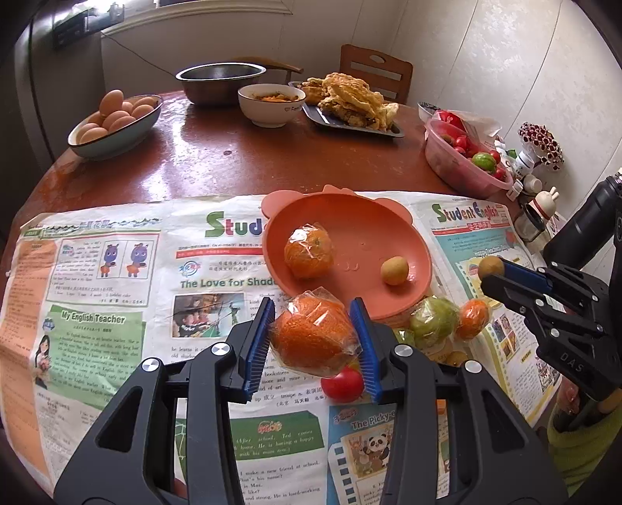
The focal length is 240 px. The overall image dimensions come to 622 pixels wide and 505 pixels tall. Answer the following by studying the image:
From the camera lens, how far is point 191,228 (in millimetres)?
209

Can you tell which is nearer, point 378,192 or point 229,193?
point 229,193

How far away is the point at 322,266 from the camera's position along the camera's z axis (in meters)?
0.181

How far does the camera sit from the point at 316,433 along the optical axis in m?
0.132

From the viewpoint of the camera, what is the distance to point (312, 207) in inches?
9.25

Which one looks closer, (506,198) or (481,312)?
(481,312)

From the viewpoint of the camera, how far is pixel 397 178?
342 mm

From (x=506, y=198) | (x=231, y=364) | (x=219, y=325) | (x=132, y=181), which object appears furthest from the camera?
(x=506, y=198)

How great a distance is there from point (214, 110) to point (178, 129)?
0.095 m

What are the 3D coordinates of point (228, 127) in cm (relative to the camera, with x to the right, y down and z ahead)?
(-13.7, -20.3, 34.7)

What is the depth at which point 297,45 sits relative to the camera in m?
0.870

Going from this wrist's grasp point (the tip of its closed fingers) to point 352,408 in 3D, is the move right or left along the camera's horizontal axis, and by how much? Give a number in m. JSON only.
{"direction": "right", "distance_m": 0.031}

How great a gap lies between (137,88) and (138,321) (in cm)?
119.9

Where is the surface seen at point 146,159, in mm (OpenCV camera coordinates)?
(-236, -128, 267)

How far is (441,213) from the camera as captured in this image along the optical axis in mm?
304

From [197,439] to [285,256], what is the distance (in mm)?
159

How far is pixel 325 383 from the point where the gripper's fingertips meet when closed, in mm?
56

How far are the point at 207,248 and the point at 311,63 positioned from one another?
123.7cm

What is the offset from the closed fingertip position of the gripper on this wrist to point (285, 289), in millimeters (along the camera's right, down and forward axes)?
(-18, -6, 36)

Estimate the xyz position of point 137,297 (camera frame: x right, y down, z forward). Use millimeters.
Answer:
(-146, 41, 160)

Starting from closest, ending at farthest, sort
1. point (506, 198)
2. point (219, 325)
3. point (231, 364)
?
point (231, 364) → point (219, 325) → point (506, 198)

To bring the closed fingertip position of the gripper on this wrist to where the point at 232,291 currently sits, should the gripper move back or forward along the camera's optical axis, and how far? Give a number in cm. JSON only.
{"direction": "forward", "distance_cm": 5.4}

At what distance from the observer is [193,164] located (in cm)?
27.3

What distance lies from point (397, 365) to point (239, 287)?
0.145 metres

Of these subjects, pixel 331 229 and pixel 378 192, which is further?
pixel 378 192

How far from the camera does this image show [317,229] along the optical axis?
19.1 cm

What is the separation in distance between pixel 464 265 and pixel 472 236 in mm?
72
